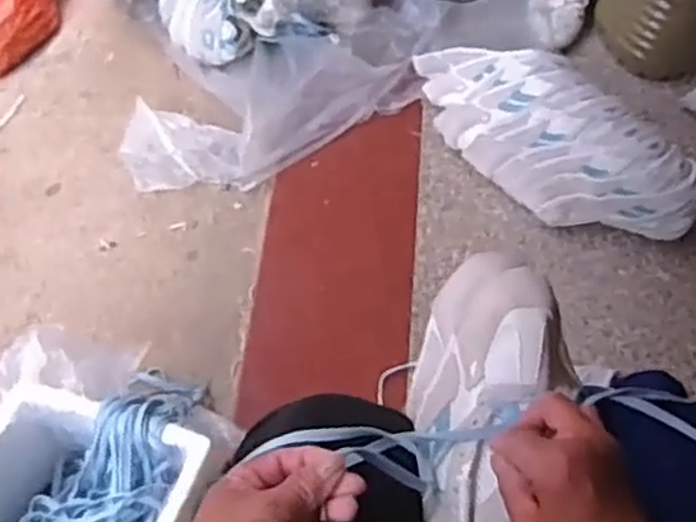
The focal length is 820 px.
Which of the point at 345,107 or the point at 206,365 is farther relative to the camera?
the point at 345,107

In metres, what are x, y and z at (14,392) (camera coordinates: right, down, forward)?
(-0.365, 0.144, 0.890)

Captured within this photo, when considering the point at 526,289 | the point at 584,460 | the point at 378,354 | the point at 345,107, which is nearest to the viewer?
the point at 584,460

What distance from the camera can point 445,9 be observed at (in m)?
1.39

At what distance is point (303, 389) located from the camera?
3.375 feet

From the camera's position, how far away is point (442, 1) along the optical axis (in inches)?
55.18

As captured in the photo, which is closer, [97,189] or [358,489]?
[358,489]

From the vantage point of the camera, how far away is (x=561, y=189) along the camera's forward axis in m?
1.11

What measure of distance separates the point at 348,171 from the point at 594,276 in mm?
385

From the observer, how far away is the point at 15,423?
88.7 centimetres

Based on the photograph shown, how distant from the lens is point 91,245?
119.1 cm

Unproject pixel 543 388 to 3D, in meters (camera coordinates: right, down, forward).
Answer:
(0.130, 0.085, 0.536)

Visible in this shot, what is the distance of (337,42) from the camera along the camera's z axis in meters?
1.30

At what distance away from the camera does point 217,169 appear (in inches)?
48.18

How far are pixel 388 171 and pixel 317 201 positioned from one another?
12.0cm

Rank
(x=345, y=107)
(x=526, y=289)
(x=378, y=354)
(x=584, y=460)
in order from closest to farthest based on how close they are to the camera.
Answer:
(x=584, y=460), (x=526, y=289), (x=378, y=354), (x=345, y=107)

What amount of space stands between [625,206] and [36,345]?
747 mm

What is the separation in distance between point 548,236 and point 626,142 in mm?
167

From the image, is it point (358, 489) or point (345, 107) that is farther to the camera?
point (345, 107)

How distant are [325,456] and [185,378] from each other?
24.63 inches

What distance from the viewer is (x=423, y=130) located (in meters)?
1.26

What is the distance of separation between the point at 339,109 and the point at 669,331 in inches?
22.57

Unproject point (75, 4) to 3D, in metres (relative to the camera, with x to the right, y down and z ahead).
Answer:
(-0.486, -0.457, 1.502)
